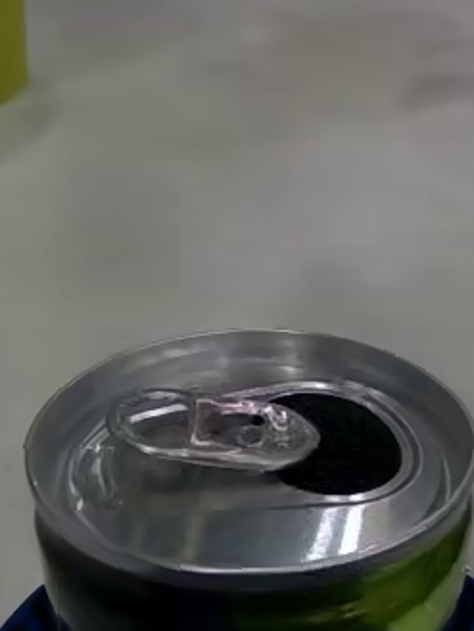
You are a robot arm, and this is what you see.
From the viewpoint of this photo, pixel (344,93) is 19.1 inches away.
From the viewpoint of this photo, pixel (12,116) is 17.5 inches away.
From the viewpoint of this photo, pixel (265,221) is 13.8 inches away.
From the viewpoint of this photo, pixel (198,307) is 11.5 inches away.
